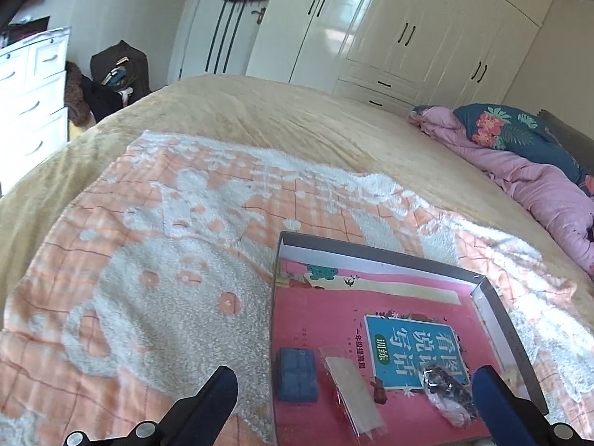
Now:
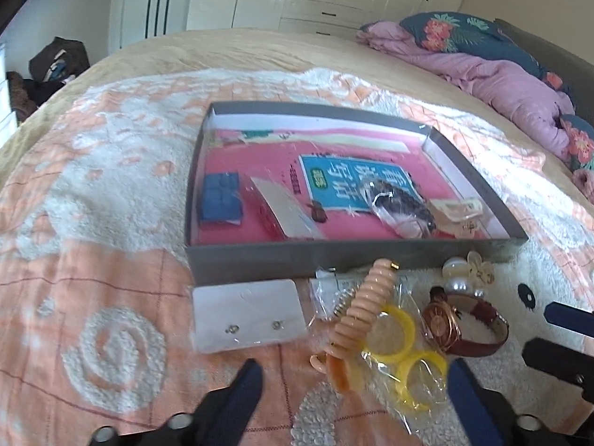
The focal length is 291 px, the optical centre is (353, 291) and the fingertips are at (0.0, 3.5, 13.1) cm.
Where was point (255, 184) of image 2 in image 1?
[329, 367]
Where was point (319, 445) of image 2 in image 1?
out of view
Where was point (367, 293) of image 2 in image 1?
out of view
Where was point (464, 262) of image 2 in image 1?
out of view
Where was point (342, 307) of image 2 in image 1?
out of view
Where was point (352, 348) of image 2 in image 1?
out of view
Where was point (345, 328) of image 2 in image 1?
out of view
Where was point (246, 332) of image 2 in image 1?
out of view
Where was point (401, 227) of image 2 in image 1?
[448, 414]
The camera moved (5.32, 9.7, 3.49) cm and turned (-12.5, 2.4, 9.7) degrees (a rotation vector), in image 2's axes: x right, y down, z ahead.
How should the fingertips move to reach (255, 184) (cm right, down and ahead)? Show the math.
Same point in image 1: (329, 367)
Lens distortion: too large to triangulate
Estimated depth ≈ 20.4 cm
Right of the camera ≈ -7.5 cm
Down from the camera ≈ -8.2 cm
From the fingertips = (right, down, depth) − fingertips = (-7.5, -8.2, 20.4) − (0.0, 3.5, 13.1) = (-7.5, -11.7, 7.3) cm
Between the fingers? no
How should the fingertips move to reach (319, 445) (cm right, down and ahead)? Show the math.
Same point in image 1: out of view, so can't triangulate
Estimated depth ≈ 13.6 cm
Right of the camera ≈ -1.7 cm
Down from the camera ≈ 8.1 cm
From the fingertips = (right, down, depth) − fingertips = (-1.7, 8.1, 13.6) − (0.0, 3.5, 13.1) = (-1.7, 4.6, 0.5) cm
Between the fingers? no
